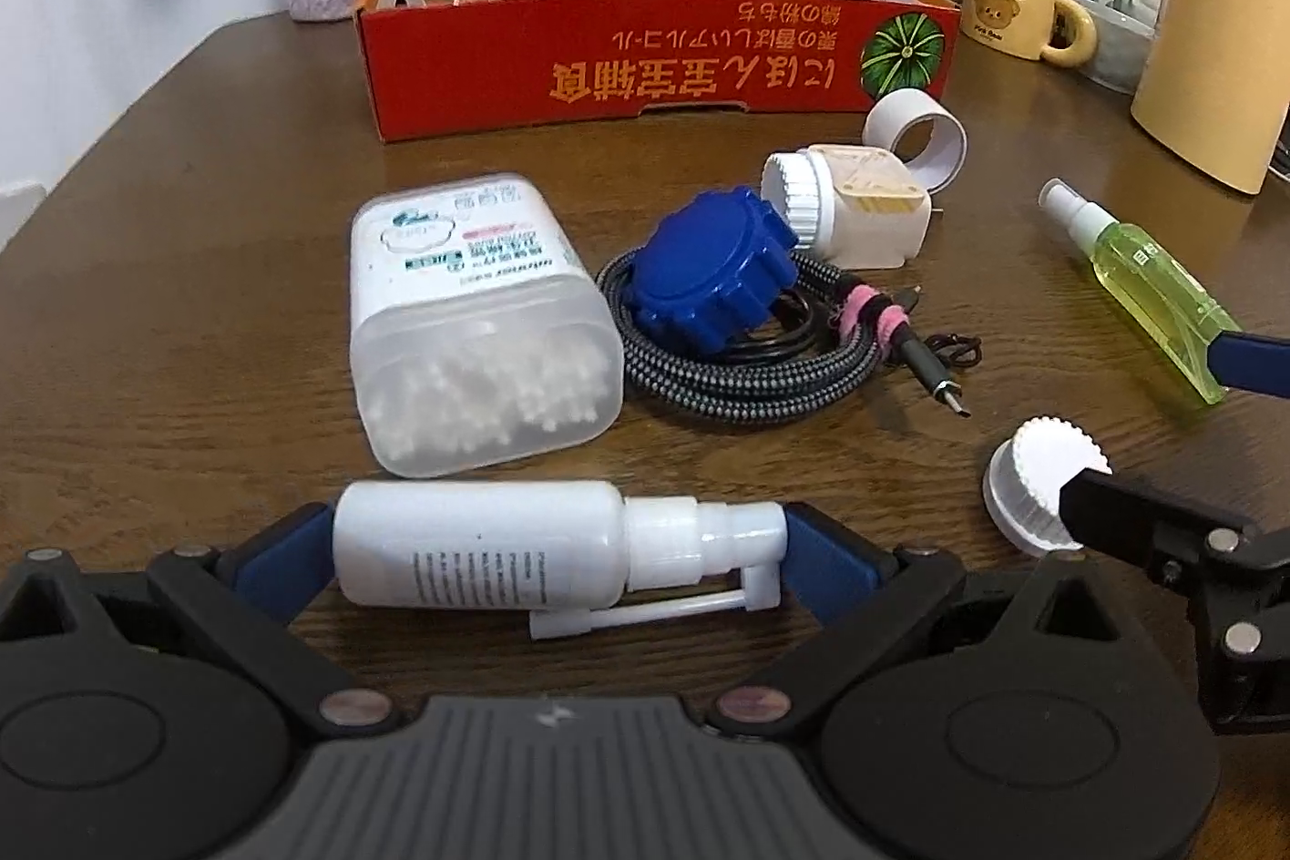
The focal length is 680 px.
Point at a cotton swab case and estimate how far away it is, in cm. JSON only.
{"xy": [469, 316], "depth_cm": 15.9}
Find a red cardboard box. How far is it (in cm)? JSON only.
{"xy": [652, 69], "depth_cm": 31.6}
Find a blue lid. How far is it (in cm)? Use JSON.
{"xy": [711, 271], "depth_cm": 18.1}
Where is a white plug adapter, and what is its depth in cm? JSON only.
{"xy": [872, 215], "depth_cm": 22.1}
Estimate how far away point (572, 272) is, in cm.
17.0
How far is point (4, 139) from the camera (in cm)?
64.9
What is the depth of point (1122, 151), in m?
0.344
